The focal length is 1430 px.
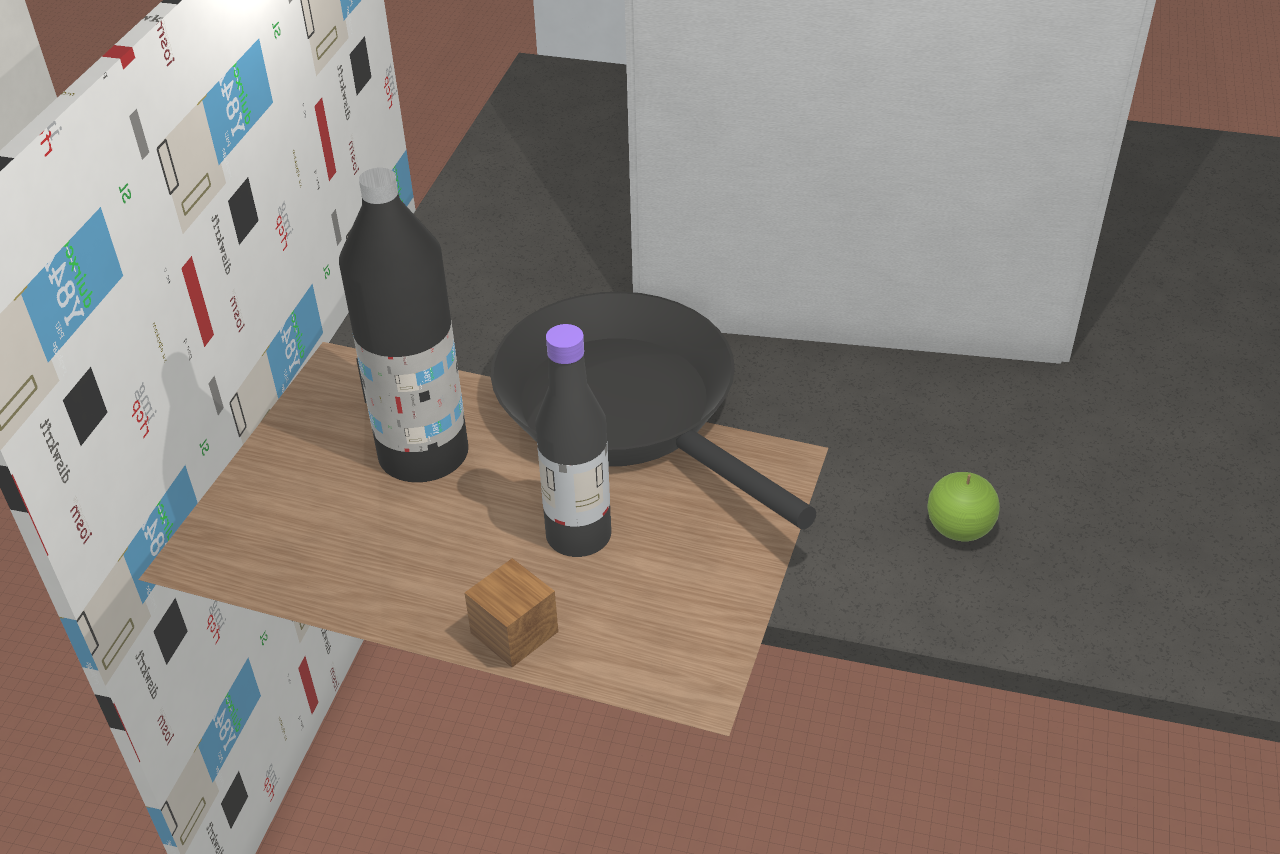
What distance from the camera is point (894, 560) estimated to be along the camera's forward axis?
4.188 ft

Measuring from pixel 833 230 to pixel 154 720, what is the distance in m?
0.97

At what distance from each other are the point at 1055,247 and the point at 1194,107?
234.7 centimetres

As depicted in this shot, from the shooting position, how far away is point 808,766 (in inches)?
82.96

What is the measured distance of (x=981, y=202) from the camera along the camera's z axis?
1.36 meters

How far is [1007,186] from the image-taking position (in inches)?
52.78

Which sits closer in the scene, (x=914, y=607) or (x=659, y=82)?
(x=914, y=607)

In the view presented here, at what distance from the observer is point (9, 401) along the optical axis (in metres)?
1.32

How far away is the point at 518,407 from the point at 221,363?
1.554 feet

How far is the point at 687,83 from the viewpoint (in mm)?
1324

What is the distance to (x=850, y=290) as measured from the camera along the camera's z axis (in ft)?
4.76

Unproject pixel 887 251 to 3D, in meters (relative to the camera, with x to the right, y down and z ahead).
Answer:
(0.244, -0.173, 1.412)

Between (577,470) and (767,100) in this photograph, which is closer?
(577,470)

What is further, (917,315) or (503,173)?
(503,173)

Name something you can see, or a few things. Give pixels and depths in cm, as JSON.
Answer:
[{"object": "bottle", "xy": [572, 451], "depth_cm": 119.7}, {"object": "block", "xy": [512, 612], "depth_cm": 117.2}]

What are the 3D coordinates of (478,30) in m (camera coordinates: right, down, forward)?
(-0.428, -1.052, 3.803)

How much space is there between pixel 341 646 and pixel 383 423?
38.64 inches

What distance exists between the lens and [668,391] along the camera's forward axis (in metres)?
1.44
